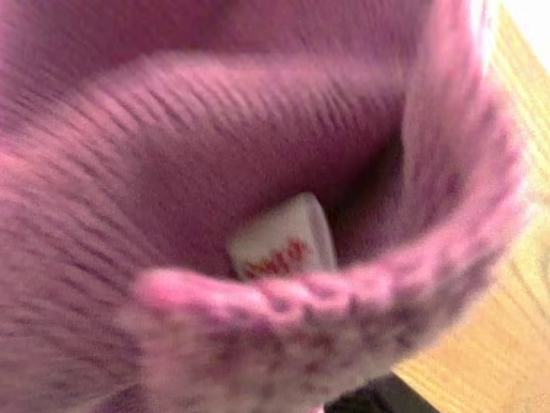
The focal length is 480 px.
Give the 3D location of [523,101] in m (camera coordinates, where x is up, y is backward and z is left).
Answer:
(0.073, -0.348, -0.168)

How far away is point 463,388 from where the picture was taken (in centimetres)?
34.5

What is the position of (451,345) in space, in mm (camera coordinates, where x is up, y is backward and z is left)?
(-91, -332, -114)

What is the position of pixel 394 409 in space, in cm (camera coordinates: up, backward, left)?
(-2.7, -6.7, -1.6)

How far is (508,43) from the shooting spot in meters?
0.331

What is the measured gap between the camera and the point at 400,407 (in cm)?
6.8

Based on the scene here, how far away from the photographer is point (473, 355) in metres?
0.348

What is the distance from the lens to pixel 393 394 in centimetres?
7.2

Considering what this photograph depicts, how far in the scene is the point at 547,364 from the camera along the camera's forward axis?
41.1 centimetres

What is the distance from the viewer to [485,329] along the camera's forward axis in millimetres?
353

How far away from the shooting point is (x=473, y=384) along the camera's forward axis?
0.353m

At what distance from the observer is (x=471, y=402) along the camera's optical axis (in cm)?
35.4
